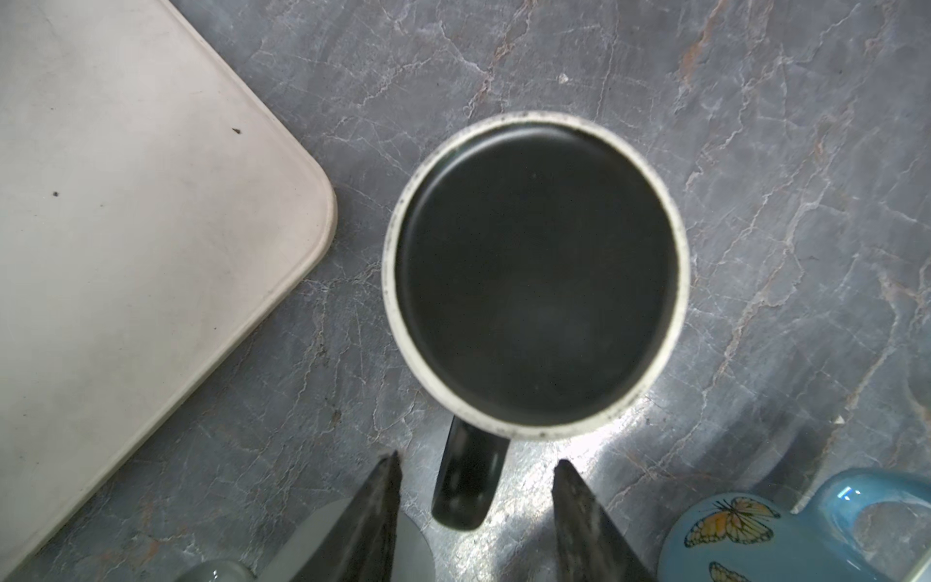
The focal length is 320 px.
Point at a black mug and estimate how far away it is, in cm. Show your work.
Pixel: (535, 259)
Opposite edges: (397, 342), (689, 275)
Size in the image = sqrt((689 - 397)**2 + (342 - 275)**2) = 300 px
True size ~ 7.6 cm
Depth = focal length * true size / size in the image = 320 * 7.6 / 300 = 8.1 cm
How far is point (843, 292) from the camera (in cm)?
18.2
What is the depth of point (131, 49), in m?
0.181
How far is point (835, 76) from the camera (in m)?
0.190
